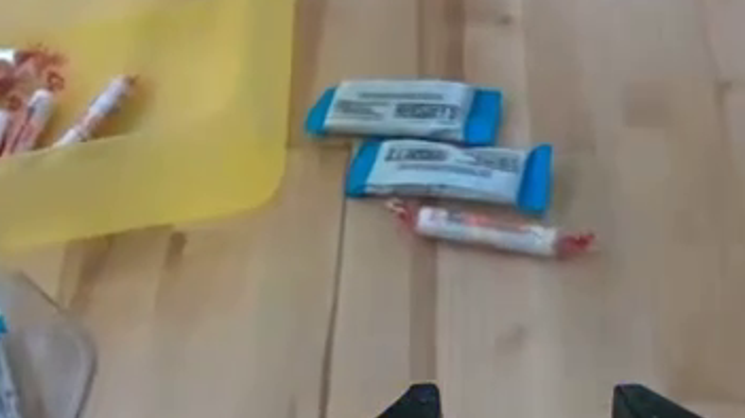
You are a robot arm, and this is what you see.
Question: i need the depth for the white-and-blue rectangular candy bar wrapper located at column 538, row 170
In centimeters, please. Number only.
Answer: 30.4

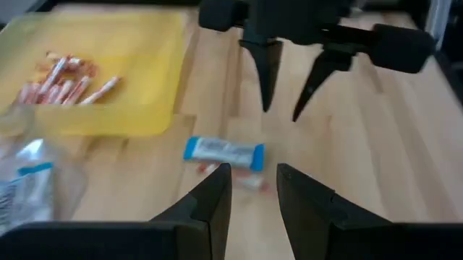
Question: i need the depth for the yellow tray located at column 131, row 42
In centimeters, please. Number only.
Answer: 39.4

